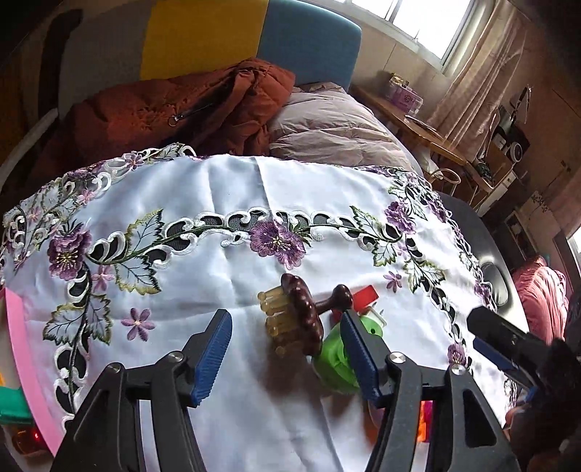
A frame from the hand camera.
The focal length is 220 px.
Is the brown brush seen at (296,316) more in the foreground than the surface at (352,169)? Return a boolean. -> true
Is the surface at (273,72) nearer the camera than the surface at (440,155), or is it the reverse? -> the surface at (273,72)
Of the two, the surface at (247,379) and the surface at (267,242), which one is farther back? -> the surface at (267,242)
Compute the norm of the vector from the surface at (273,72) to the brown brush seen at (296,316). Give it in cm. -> 57.1 centimetres
